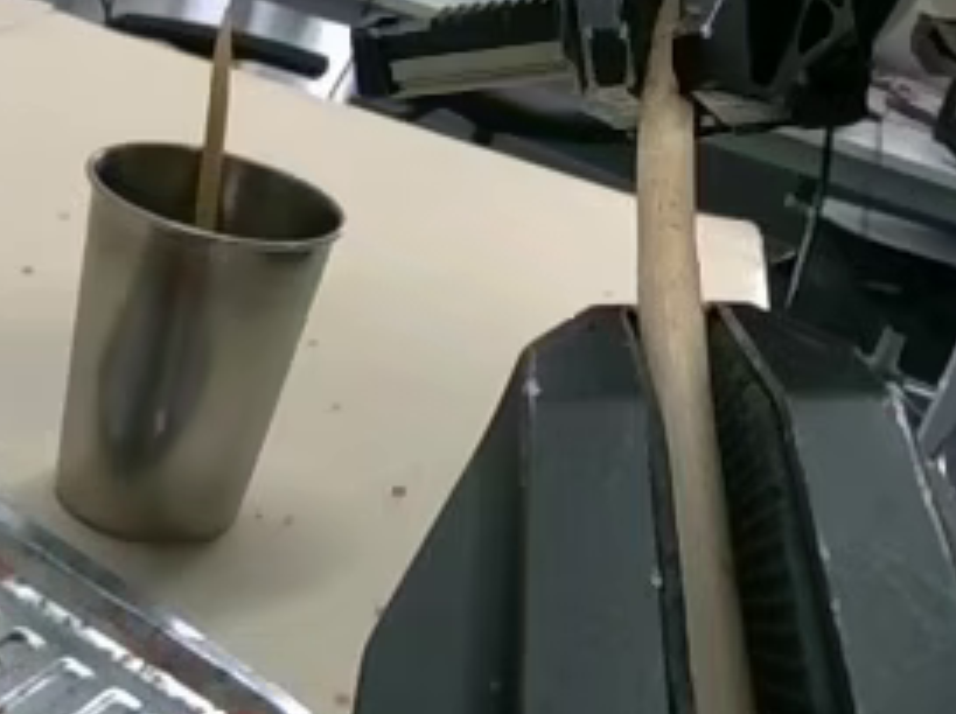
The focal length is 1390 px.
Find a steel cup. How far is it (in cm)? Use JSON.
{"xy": [190, 330], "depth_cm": 32.6}
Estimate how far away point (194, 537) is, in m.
0.353
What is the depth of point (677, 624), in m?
0.063
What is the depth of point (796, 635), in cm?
6.4
